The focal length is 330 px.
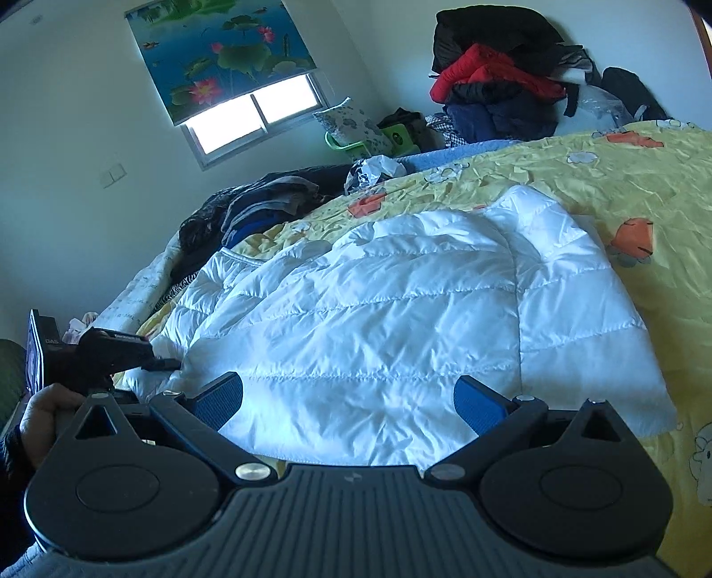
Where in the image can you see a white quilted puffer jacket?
(378, 311)

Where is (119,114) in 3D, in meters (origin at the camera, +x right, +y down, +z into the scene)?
(-1.501, -1.194, 1.535)

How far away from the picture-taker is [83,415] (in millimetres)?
61

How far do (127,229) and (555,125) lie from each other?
2484mm

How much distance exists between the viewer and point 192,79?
1727mm

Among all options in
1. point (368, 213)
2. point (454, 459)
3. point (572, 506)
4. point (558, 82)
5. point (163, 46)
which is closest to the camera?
point (572, 506)

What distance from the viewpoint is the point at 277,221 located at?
31.85 inches

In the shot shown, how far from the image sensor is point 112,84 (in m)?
1.435

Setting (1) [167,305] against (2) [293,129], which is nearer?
(1) [167,305]

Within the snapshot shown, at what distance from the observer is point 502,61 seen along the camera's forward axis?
3.610ft

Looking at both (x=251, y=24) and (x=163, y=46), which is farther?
(x=251, y=24)

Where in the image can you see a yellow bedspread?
(645,187)

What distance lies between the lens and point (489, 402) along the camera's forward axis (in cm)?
9.7

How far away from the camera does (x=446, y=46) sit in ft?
4.293

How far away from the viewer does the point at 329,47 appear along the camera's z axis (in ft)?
7.240

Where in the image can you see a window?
[253, 116]

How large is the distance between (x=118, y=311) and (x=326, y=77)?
2345 millimetres

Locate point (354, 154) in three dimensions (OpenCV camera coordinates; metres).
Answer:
(0.038, -0.948, 2.074)

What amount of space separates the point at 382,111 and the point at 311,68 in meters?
0.742

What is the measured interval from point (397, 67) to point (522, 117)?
60.30 inches
